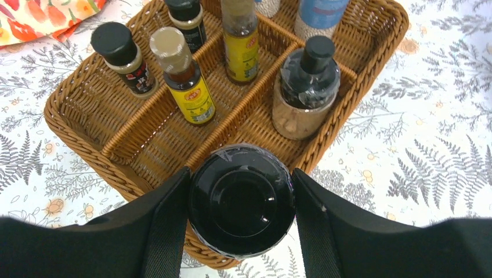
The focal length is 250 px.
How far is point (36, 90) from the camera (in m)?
0.37
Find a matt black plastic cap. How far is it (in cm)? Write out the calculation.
Location: (111, 40)
Endpoints: (103, 57), (128, 29)
Size in the image = √((128 - 103)² + (57 - 29)²) = 38 px
Physical size ≈ 3.8 cm
Distance = focal length · physical size / size in the image = 250 · 3.8 / 38 = 25.0 cm
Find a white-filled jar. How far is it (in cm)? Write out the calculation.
Location: (320, 14)
Endpoints: (296, 19), (340, 19)
Size in the image = 340 - 296 = 44 px
Physical size ≈ 5.8 cm
Distance = focal length · physical size / size in the image = 250 · 5.8 / 44 = 33.0 cm
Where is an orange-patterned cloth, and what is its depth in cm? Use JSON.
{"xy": [33, 18], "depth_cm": 36.0}
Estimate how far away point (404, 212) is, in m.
0.31
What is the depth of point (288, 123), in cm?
28.8
